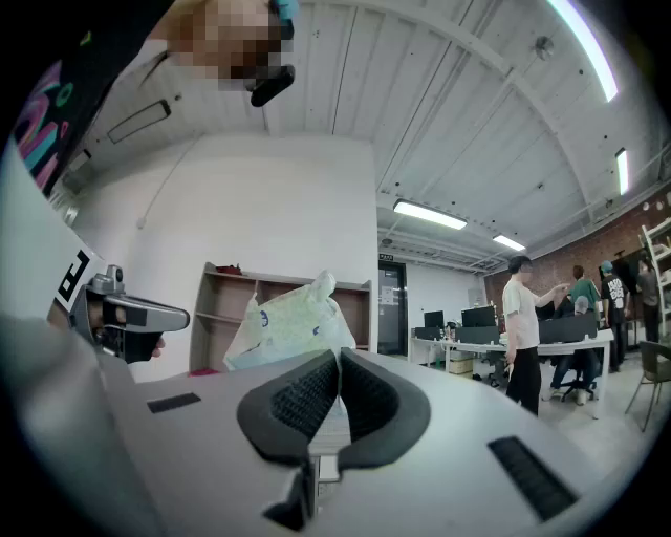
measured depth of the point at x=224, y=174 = 1.1 metres
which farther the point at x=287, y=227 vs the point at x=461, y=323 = the point at x=461, y=323
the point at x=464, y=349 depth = 2.2 metres
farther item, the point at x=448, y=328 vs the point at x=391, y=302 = the point at x=391, y=302
